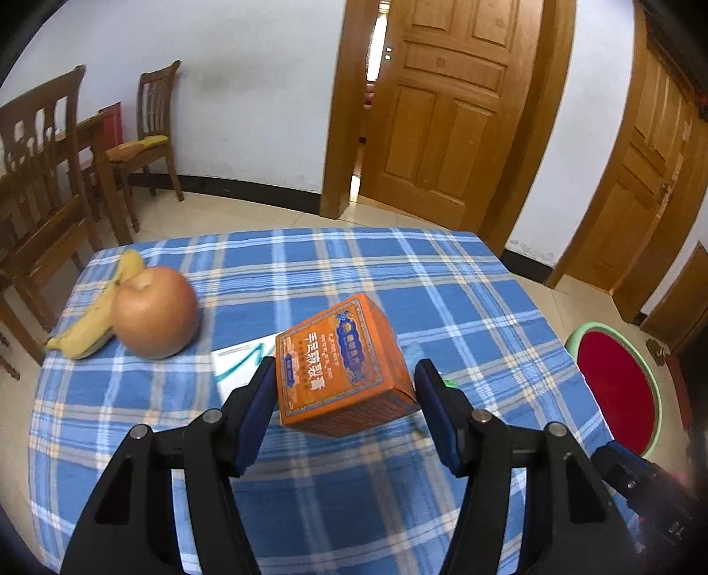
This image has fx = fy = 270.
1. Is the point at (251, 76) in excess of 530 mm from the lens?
yes
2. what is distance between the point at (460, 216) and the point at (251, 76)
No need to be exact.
1362 mm
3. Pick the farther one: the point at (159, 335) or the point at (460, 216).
the point at (460, 216)
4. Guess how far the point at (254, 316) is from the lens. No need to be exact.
220 mm
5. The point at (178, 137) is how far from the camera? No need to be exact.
1232 mm
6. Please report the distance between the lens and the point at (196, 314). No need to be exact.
183 mm
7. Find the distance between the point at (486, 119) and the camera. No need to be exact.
1034 mm
